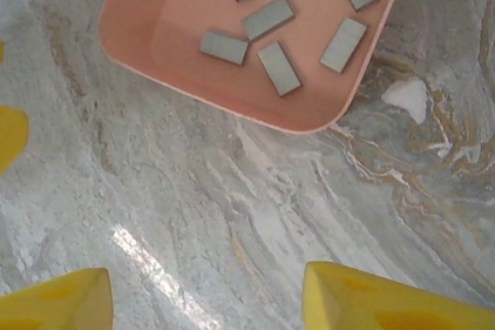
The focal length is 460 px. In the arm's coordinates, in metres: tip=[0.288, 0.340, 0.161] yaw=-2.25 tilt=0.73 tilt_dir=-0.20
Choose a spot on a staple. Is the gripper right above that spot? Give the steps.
Staple: pixel (350, 33)
Where the gripper would land: (317, 236)
Gap right in the image ~ 0.024 m
Gap up in the image ~ 0.096 m
Image right, in the arm's axes = (cos(yaw), sin(yaw)) = (cos(-2.25), sin(-2.25)) = (-0.628, -0.778)
Image up, in the arm's axes = (-sin(yaw), cos(yaw)) = (0.778, -0.628)
Move = gap right * image right + gap up * image up = 0.024 * (-0.628, -0.778) + 0.096 * (0.778, -0.628) = (0.060, -0.079) m
New position = tip + move = (0.288, 0.340) + (0.060, -0.079) = (0.348, 0.261) m
Length of the move = sqrt(0.060**2 + (-0.079)**2) = 0.099 m
Lined up (within 0.02 m)? 0.099 >= 0.02, so no
